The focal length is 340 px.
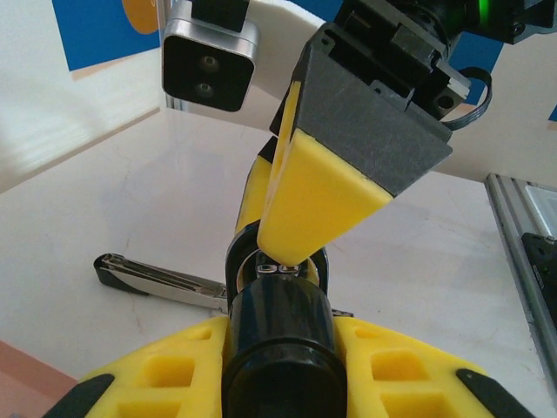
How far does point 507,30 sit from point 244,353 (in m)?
0.215

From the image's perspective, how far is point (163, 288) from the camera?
35.1 cm

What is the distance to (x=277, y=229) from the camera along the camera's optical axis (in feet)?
0.349

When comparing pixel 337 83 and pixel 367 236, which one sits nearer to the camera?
pixel 337 83

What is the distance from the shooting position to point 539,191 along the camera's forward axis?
656 millimetres

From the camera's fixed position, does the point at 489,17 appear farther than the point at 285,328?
Yes

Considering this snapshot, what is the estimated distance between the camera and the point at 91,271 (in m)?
0.386

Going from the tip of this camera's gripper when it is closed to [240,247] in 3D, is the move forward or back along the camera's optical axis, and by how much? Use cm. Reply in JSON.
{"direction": "forward", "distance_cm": 2.3}

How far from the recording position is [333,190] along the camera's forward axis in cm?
9.9

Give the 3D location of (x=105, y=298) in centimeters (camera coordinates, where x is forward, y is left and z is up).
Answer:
(35.9, 18.3, -9.5)

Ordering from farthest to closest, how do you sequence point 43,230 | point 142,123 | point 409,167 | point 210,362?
point 142,123
point 43,230
point 409,167
point 210,362

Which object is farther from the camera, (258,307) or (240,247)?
(240,247)

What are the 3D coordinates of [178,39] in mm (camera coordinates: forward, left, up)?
(145, 43, 72)

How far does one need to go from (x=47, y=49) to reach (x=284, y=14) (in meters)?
0.528

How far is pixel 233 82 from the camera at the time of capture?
16.3 cm

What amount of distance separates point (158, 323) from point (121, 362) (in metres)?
0.298

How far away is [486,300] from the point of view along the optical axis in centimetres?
41.3

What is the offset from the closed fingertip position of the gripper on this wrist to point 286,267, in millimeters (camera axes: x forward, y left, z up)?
(17, -1, 16)

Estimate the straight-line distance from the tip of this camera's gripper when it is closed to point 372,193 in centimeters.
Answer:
4.7

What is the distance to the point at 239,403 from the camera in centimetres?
6.6

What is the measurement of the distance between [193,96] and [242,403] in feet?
0.482

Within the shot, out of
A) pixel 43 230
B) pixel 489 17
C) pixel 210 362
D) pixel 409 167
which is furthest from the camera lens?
pixel 43 230

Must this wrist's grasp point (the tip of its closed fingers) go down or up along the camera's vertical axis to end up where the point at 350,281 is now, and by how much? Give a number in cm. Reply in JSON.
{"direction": "down", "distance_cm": 5.4}

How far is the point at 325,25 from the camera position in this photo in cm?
12.5

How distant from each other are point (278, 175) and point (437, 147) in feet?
0.174

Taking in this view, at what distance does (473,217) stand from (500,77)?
27.0 centimetres

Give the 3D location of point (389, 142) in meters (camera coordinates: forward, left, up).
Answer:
(0.106, -0.034, 0.021)
